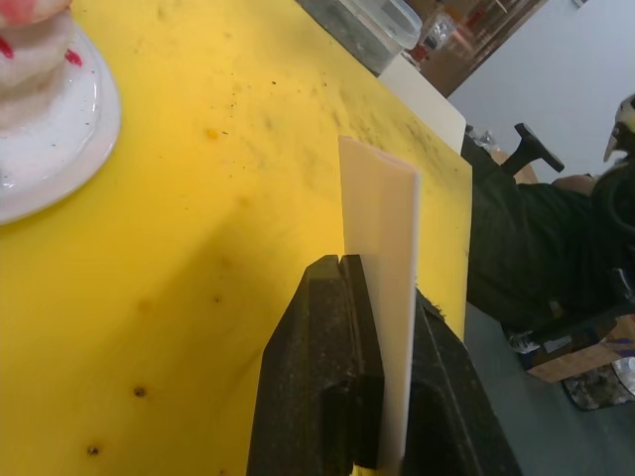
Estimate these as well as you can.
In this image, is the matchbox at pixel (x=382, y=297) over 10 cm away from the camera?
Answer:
no
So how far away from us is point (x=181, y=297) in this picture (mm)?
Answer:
approximately 109 mm
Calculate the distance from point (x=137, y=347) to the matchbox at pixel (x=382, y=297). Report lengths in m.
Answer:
approximately 0.064 m
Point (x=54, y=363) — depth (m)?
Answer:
approximately 0.083 m
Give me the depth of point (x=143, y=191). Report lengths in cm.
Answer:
approximately 12.4 cm
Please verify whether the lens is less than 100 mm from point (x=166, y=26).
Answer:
no
